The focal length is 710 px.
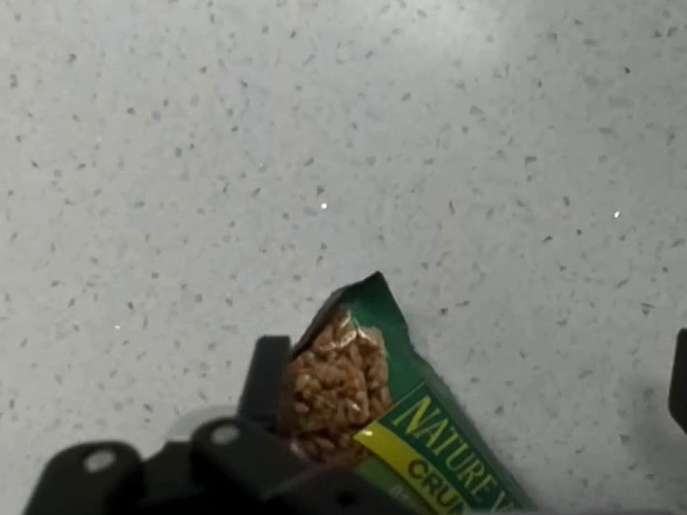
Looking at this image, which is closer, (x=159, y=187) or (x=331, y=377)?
(x=331, y=377)

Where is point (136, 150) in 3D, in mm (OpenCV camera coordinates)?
(-64, -33, 221)

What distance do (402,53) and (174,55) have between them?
7.0cm

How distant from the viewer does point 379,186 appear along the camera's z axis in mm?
211

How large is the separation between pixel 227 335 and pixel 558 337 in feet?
0.32

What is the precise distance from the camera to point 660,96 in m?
0.20

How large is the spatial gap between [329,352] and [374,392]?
0.053 ft

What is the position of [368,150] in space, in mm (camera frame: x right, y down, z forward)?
(7, -32, 211)

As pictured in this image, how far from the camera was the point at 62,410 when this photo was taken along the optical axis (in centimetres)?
22.5

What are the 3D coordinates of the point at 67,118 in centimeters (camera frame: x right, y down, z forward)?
(-8.6, -4.3, 22.4)

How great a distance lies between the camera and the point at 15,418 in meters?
0.23

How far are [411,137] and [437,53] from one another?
2.5cm

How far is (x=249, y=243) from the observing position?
216 mm

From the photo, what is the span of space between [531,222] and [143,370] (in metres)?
0.13

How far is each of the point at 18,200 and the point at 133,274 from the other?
0.04 metres

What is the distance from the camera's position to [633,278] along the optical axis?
7.91 inches

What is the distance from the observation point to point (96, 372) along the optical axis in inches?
8.78

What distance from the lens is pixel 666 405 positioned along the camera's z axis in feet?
0.66

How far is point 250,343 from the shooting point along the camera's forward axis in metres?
0.22

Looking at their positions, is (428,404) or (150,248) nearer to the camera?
(428,404)
